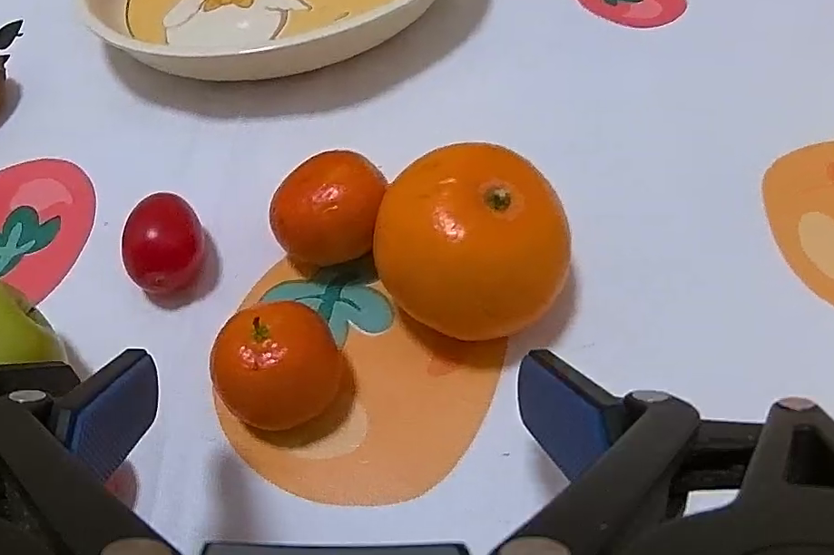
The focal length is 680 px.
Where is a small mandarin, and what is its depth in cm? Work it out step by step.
Location: (278, 377)
Edge pixels: (250, 306), (303, 425)
Size in the image = sqrt((303 - 250)^2 + (425 - 306)^2) = 130 px
Actual size ≈ 3.7 cm
Depth = focal length * actual size / size in the image = 680 * 3.7 / 130 = 19.4 cm
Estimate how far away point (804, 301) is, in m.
0.185
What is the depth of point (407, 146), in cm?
25.4
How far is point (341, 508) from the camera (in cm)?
17.3
